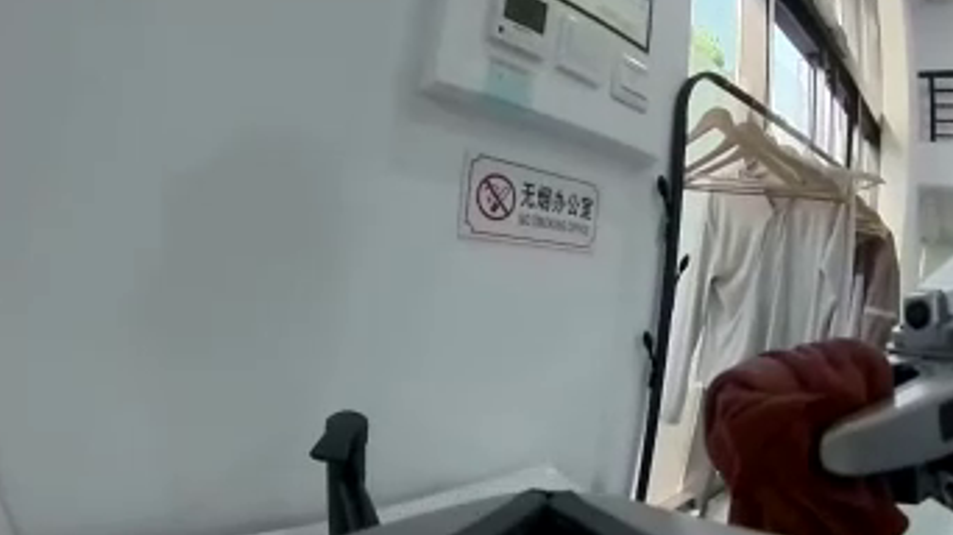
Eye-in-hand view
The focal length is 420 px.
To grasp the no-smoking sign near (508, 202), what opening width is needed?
Something like 11.5 centimetres.
